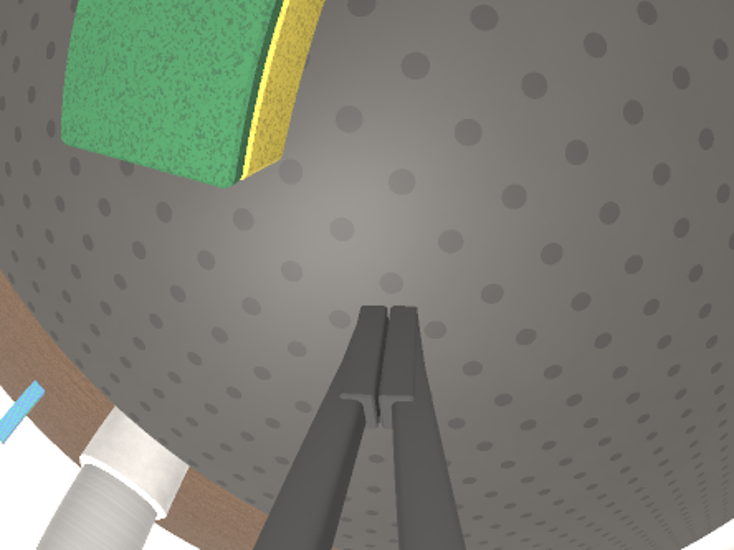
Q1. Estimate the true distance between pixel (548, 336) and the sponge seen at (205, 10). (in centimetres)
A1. 14.5

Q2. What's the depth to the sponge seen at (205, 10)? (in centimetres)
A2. 5.9

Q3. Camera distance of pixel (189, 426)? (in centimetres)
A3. 18.4

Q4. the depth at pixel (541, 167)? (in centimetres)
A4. 9.7

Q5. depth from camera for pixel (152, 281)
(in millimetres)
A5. 137

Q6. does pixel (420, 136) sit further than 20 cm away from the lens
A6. No

